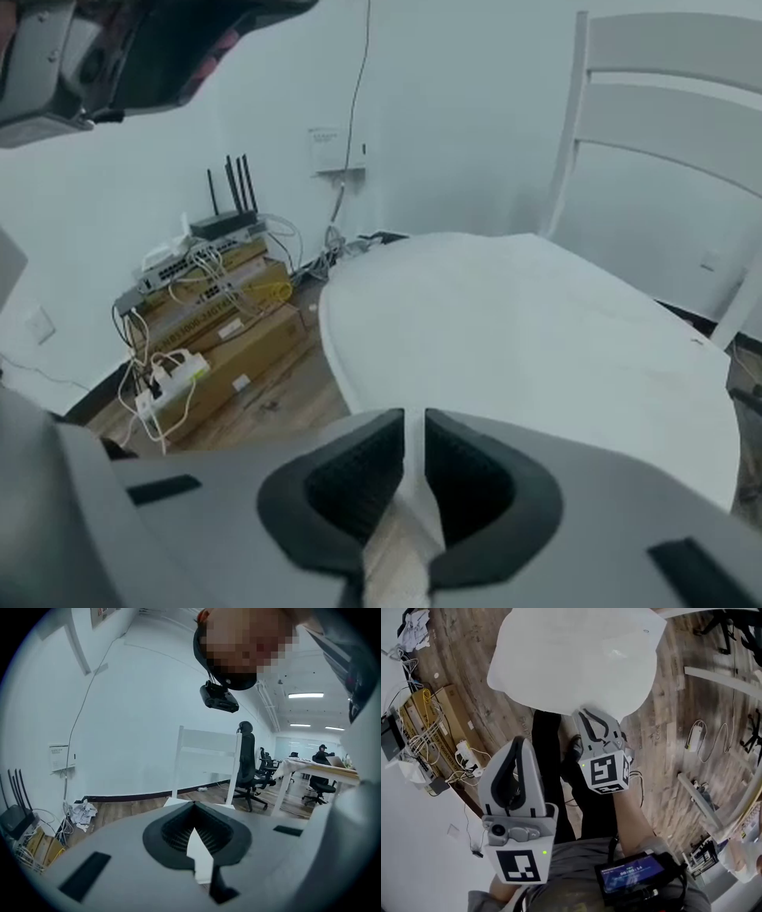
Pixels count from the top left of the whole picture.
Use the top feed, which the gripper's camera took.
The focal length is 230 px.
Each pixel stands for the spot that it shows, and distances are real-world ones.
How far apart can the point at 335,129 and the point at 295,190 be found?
12.99 inches

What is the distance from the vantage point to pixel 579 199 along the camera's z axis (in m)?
0.71

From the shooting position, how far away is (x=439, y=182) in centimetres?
104.7

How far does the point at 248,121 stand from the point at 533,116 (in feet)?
3.55

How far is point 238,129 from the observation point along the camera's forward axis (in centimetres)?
67.8

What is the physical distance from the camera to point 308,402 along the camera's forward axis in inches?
24.26

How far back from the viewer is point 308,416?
58.2 cm

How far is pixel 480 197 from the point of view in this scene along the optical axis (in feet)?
3.19

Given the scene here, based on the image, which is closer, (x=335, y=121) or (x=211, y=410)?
(x=211, y=410)

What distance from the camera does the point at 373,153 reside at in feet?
3.75

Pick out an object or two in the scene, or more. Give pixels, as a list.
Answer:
- backrest (679, 89)

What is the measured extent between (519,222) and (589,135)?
0.78 m

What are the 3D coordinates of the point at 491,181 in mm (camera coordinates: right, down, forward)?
(480, -555, 904)

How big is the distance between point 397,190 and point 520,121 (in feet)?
2.27

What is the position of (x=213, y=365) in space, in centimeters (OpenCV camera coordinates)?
(-46.5, 16.8, 58.4)

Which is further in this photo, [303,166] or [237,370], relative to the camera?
[303,166]

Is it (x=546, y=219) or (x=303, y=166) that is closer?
(x=546, y=219)

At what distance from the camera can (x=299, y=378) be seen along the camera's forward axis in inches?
26.96
